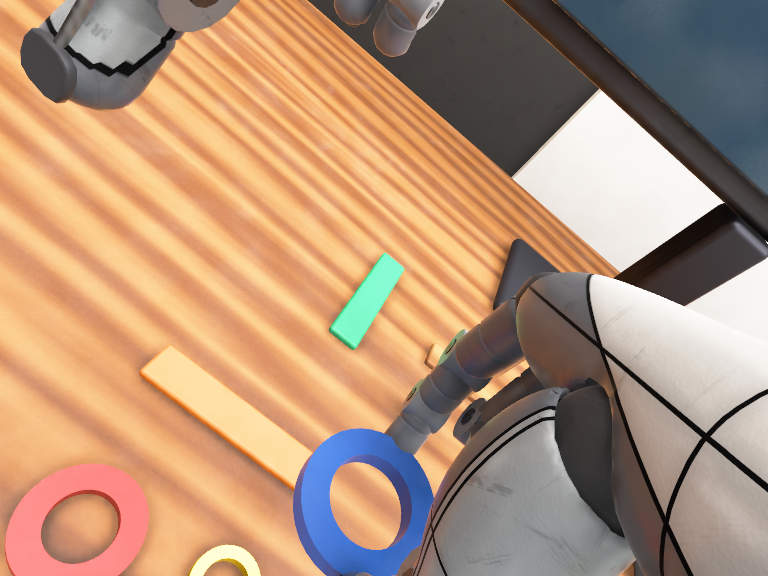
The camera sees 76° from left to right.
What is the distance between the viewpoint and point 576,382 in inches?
3.53

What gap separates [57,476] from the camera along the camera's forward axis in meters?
0.262

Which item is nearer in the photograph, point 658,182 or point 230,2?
point 230,2

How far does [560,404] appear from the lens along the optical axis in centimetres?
8.6

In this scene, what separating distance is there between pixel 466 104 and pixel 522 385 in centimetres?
197.9

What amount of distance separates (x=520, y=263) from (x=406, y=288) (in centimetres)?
21.4

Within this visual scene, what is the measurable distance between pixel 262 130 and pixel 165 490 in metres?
0.398

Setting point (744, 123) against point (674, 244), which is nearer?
point (744, 123)

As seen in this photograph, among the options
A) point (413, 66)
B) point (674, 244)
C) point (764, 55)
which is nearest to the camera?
point (764, 55)

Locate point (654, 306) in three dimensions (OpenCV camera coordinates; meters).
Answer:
(0.050, 0.003, 0.091)

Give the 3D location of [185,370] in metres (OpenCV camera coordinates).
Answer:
(-0.136, 0.056, 0.334)

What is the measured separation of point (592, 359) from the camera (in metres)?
0.087

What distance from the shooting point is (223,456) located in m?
0.323

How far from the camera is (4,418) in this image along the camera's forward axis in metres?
0.270

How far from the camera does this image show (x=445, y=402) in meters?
0.182

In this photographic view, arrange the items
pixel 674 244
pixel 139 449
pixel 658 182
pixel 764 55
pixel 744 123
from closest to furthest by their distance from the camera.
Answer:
pixel 139 449
pixel 764 55
pixel 744 123
pixel 674 244
pixel 658 182

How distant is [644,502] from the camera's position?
63mm

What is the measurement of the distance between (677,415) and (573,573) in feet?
0.106

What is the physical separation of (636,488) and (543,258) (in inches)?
26.96

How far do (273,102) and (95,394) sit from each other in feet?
1.378

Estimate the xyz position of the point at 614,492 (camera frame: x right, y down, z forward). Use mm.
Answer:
(33, 30, 71)

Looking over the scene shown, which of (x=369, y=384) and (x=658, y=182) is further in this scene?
(x=658, y=182)

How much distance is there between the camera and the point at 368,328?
0.465 metres
